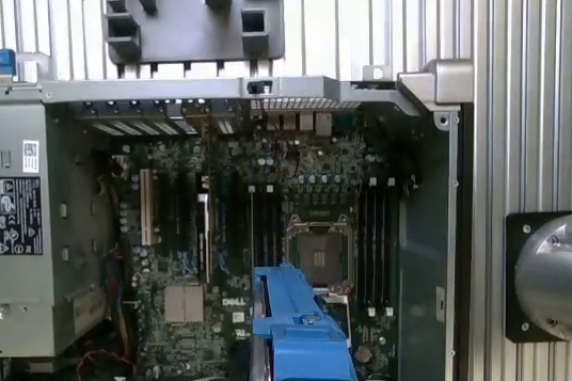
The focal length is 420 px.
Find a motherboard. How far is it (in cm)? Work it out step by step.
Position in the image: (282, 184)
Edges: (120, 245), (397, 241)
Size in pixels = sqrt((397 - 120)^2 + (245 - 241)^2) = 277 px
True size: about 32.1 cm
Depth = focal length * true size / size in pixels = 420 * 32.1 / 277 = 48.7 cm
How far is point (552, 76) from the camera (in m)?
0.492
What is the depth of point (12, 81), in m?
0.334
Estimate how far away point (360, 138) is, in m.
0.476
